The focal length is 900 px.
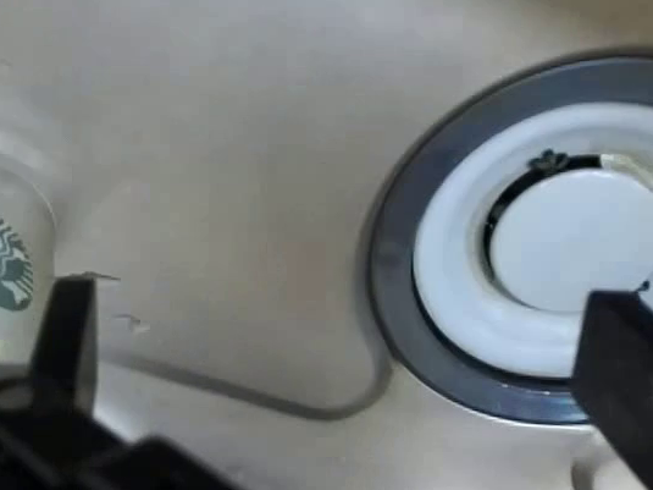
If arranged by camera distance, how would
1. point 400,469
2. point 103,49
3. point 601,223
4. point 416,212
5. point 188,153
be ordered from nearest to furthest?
point 103,49
point 188,153
point 416,212
point 601,223
point 400,469

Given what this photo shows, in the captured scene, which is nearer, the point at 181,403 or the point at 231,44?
the point at 231,44

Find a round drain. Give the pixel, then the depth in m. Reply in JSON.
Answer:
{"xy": [580, 245], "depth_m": 0.424}

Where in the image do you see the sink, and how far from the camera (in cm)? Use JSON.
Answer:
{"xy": [171, 42], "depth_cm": 33.3}

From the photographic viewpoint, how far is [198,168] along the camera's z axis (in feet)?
1.19

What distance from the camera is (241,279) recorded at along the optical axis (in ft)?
1.29

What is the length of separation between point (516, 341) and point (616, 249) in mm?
62

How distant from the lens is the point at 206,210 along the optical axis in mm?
374

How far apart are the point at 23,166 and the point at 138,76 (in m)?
0.06

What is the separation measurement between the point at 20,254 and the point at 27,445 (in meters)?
0.22

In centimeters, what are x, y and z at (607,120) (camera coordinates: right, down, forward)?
(11.2, -5.1, 38.8)

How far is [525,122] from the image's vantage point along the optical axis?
1.247 ft

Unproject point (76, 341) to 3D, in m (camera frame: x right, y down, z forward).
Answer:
(-0.037, 0.014, 0.128)

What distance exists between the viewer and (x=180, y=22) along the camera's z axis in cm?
33.0

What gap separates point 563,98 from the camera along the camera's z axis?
0.37 m

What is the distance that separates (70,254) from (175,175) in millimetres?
61

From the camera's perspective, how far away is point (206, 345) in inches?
16.20

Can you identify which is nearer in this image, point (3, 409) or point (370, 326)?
point (3, 409)

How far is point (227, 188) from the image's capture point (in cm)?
37.0
